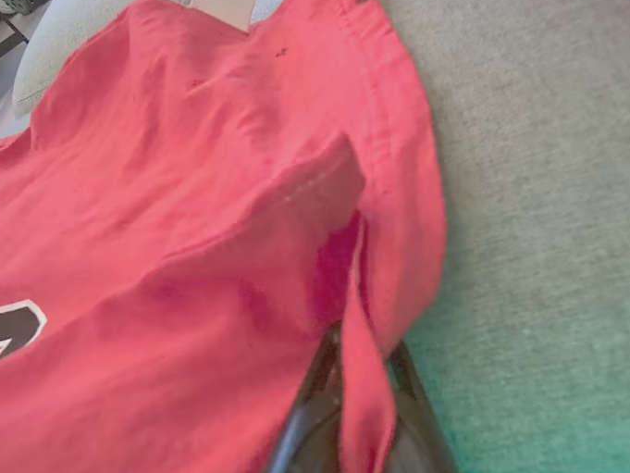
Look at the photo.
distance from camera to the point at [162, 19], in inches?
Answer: It's 8.0 inches away.
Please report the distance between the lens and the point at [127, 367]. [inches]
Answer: Maybe 4.6 inches.
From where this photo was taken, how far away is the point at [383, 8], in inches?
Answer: Around 7.0 inches.
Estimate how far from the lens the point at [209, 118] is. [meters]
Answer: Somewhere near 0.171 meters.
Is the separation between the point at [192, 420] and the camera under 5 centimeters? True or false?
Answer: False.
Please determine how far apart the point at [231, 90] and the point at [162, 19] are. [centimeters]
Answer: I get 5.8 centimeters.
